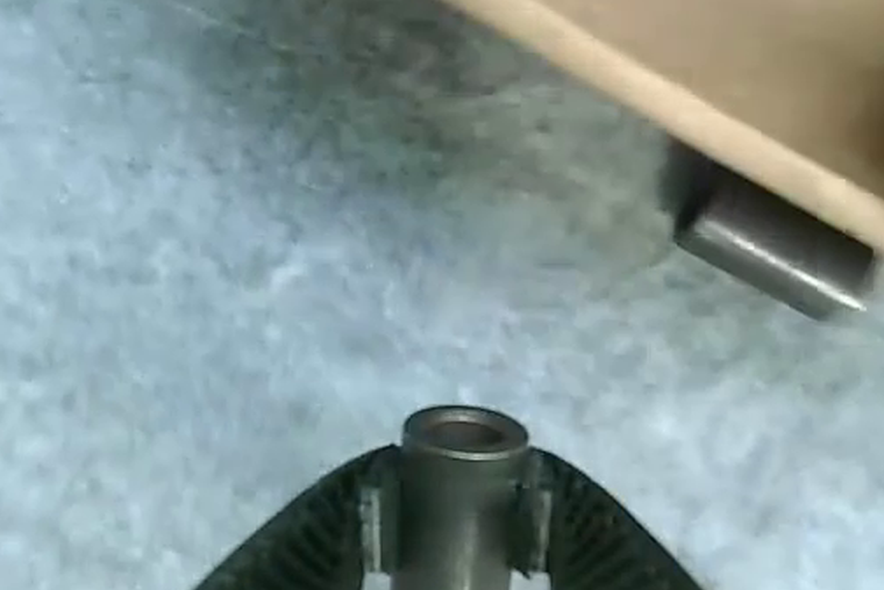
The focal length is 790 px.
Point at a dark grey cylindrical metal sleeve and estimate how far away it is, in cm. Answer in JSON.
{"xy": [451, 585], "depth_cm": 11.2}
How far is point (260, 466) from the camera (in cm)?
17.4
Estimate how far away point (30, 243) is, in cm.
15.6
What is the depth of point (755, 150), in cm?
9.6
